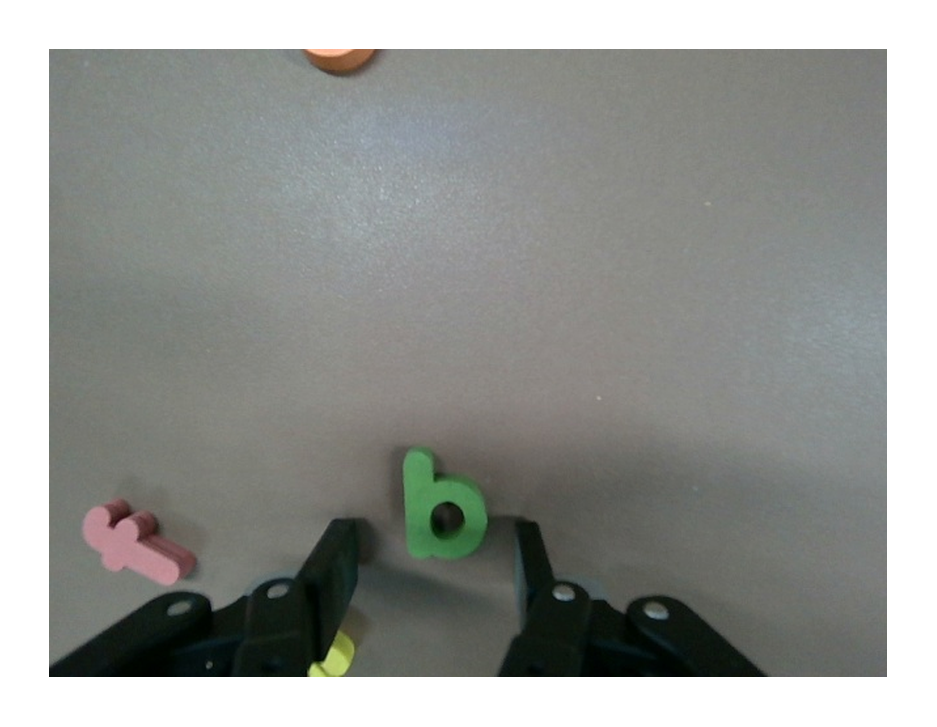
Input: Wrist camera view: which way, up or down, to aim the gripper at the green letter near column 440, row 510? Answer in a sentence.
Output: The gripper, to aim squarely at the green letter near column 440, row 510, must move in the image up.
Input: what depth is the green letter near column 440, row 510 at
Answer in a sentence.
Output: The camera depth at the green letter near column 440, row 510 is 157 millimetres.
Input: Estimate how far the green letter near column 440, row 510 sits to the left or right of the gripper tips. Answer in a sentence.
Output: Measured left/right from the fingertips, the green letter near column 440, row 510 sits 1 millimetre to the right.
